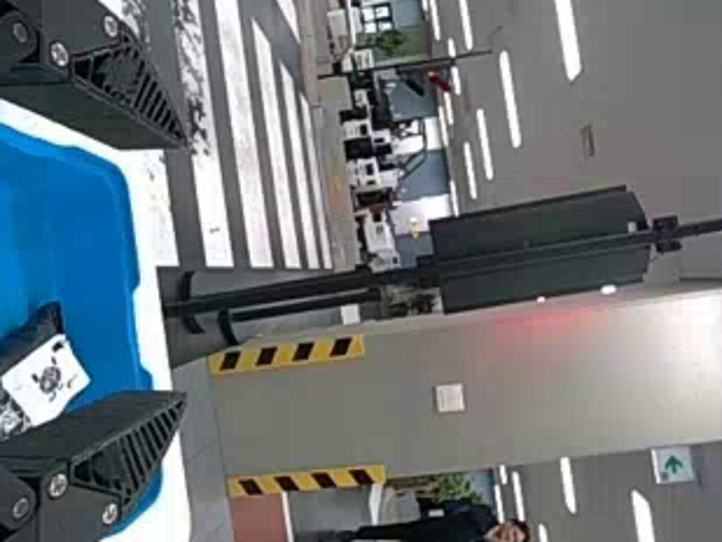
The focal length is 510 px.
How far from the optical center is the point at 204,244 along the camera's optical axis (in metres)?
2.723

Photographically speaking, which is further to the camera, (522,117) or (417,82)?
(417,82)

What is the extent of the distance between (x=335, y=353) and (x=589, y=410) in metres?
1.221

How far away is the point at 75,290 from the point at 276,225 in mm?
3795

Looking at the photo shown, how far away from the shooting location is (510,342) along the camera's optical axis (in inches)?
94.36

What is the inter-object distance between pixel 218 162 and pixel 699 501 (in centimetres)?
371.0

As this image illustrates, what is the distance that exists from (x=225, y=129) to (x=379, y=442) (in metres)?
2.169

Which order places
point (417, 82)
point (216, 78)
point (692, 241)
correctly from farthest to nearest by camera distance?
point (417, 82) → point (216, 78) → point (692, 241)

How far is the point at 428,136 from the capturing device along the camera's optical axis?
8.583 metres

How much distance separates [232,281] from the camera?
3052mm

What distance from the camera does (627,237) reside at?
1.617 metres

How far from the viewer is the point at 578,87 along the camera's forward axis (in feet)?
14.484

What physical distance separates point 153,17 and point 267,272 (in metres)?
1.868

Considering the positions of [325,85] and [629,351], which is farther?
[325,85]

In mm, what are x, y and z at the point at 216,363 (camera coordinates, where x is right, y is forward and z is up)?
(-723, 2536, -461)

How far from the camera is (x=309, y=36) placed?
6.756 meters

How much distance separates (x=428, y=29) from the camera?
830.3cm

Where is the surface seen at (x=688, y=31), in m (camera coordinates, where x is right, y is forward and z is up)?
(1.756, 2.682, 1.288)

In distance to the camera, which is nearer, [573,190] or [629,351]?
[629,351]

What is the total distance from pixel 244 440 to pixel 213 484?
0.238 metres

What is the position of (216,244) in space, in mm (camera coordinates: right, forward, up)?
(-826, 2894, 153)

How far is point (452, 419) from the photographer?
2.415 metres

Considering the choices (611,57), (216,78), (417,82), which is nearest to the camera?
(216,78)
